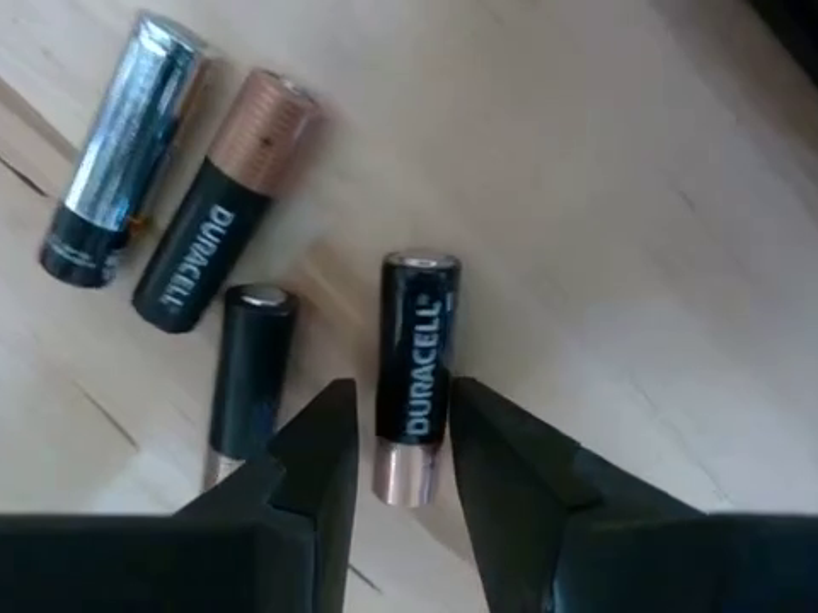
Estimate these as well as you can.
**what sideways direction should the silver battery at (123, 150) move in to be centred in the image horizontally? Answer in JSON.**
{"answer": "right"}

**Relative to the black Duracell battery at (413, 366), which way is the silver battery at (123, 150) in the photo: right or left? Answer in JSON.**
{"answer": "left"}

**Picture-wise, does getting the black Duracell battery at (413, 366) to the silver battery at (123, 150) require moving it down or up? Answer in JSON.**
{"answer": "up"}

